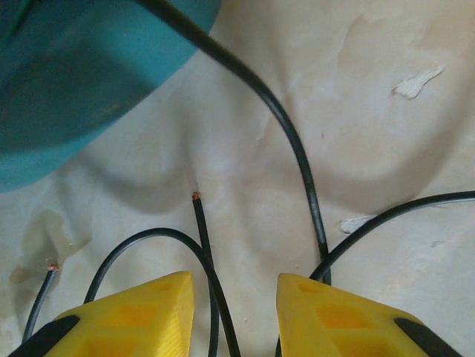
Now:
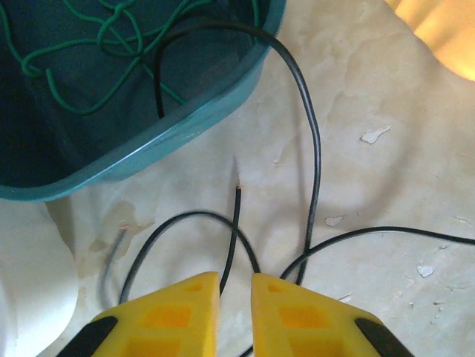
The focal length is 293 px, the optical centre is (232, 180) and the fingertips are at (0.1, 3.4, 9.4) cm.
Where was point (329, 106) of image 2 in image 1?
[339, 42]
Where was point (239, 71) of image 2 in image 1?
out of view
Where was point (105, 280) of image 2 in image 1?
[34, 321]
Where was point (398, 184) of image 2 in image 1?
[454, 154]
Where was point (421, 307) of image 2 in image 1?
out of view
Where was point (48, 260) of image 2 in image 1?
out of view
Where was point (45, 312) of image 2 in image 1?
out of view
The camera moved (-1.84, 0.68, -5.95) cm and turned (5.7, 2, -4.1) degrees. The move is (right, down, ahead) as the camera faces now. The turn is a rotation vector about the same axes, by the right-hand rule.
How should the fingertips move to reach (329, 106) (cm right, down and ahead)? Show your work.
Same point in image 1: (339, 42)
Lens distortion: small
With the camera's turn undone = (339, 42) rotated by (-5.7, -2, 4.1) degrees = (332, 85)
Disparity in y = 85 - 106 = -21 px
Pixels from centre = 85 - 180 = -95 px
Depth = (focal length * move down - pixels from centre * move ahead) / disparity = (293 * 0.68 - (-95) * (-5.95)) / (-21) = (199.24 - 565.25) / (-21) = -366.01 / (-21) = 17.4 cm
Right of the camera = (x - centre x) * depth / focal length = (329 - 232) * 17.4 / 293 = 5.8 cm
Down from the camera = (y - centre y) * depth / focal length = (106 - 180) * 17.4 / 293 = -4.4 cm
From the fingertips = (right, down, depth) - fingertips = (5.8, -4.4, 17.4) - (0.1, 3.4, 9.4) = (5.7, -7.8, 8.0) cm
Between the fingers? no
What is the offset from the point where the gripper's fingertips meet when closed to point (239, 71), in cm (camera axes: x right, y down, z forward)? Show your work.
Same point in image 1: out of view, so can't triangulate
Depth by eye ~ 10.8 cm
Right of the camera = (x - centre x) * depth / focal length = (239 - 232) * 10.8 / 293 = 0.3 cm
Down from the camera = (y - centre y) * depth / focal length = (71 - 180) * 10.8 / 293 = -4.0 cm
From the fingertips = (right, down, depth) - fingertips = (0.3, -4.0, 10.8) - (0.1, 3.4, 9.4) = (0.2, -7.4, 1.4) cm
Between the fingers? no
